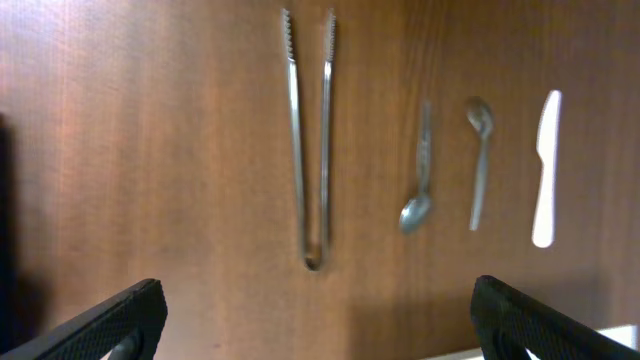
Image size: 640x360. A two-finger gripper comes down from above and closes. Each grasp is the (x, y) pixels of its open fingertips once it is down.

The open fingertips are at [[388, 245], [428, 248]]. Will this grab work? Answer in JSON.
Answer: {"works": false, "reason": "misses"}

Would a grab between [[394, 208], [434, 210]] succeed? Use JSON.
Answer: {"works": true}

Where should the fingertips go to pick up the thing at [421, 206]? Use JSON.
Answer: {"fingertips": [[395, 206], [434, 212]]}

